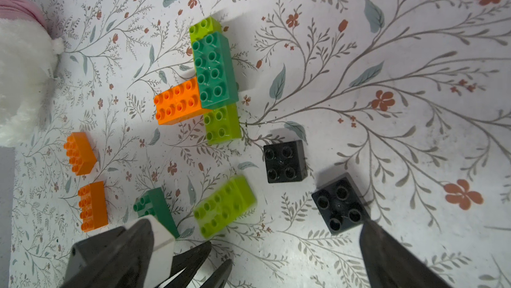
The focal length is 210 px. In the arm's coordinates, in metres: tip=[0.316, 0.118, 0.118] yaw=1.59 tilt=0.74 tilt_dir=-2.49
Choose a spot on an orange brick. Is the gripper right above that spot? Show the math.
Orange brick: at (178, 102)
Where the gripper would land: (316, 186)
Gap right in the image ≈ -0.131 m
Gap up in the image ≈ 0.074 m
Image right, in the arm's axes = (cos(yaw), sin(yaw)) = (cos(1.59), sin(1.59)) = (-0.019, 1.000)
Image up, in the arm's axes = (-sin(yaw), cos(yaw)) = (-1.000, -0.019)
Move = gap right · image right + gap up · image up = -0.131 · (-0.019, 1.000) + 0.074 · (-1.000, -0.019) = (-0.072, -0.132) m
Goal = tip + move = (0.316, 0.118) + (-0.072, -0.132) = (0.244, -0.014) m
Distance to move = √((-0.072)² + (-0.132)²) = 0.150 m
Lined up (within 0.02 m)? 0.150 ≥ 0.02, so no
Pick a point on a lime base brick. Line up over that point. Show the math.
Lime base brick: at (231, 200)
Where the gripper would land: (316, 186)
Gap right in the image ≈ -0.078 m
Gap up in the image ≈ -0.017 m
Image right, in the arm's axes = (cos(yaw), sin(yaw)) = (cos(1.59), sin(1.59)) = (-0.019, 1.000)
Image up, in the arm's axes = (-sin(yaw), cos(yaw)) = (-1.000, -0.019)
Move = gap right · image right + gap up · image up = -0.078 · (-0.019, 1.000) + (-0.017) · (-1.000, -0.019) = (0.018, -0.078) m
Goal = tip + move = (0.316, 0.118) + (0.018, -0.078) = (0.334, 0.040) m
Distance to move = √(0.018² + (-0.078)²) = 0.080 m
Lined up before the move (within 0.02 m)? 0.080 ≥ 0.02, so no
